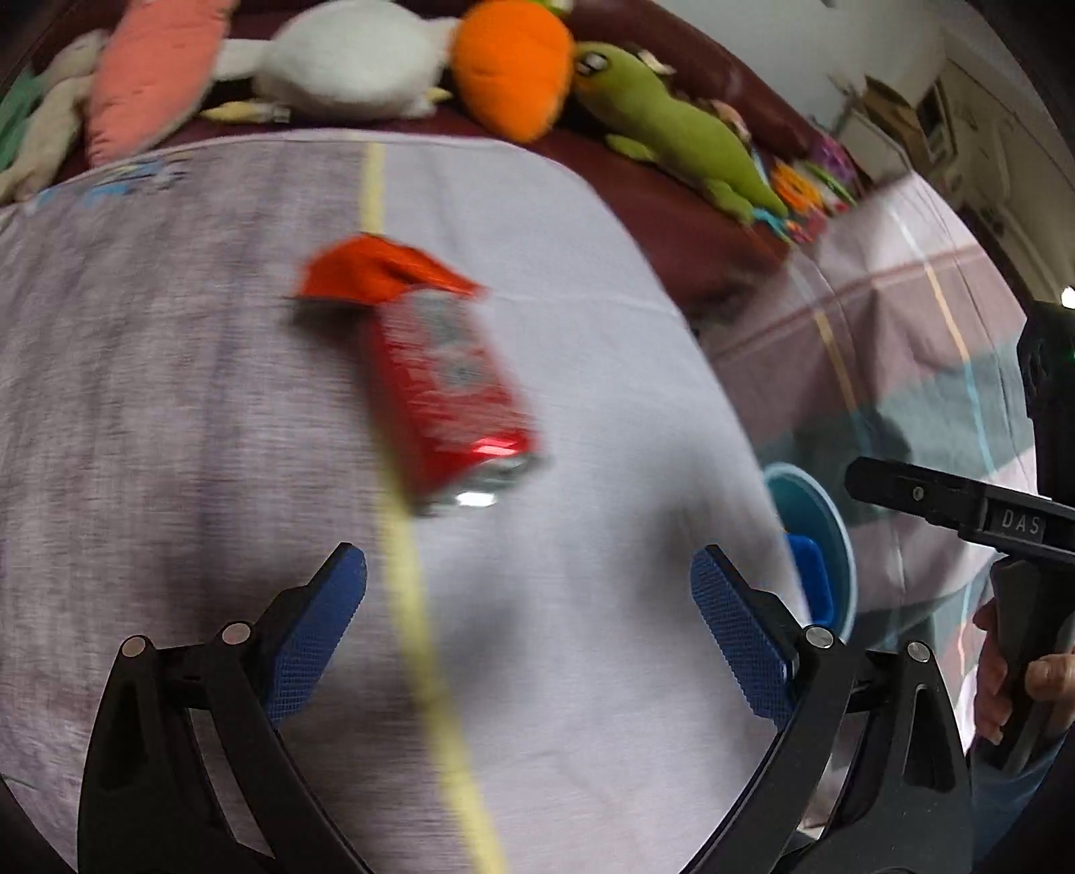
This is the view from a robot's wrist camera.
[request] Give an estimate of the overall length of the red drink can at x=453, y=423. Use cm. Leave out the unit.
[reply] 10.5
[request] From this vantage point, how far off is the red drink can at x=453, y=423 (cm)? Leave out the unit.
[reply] 15.2
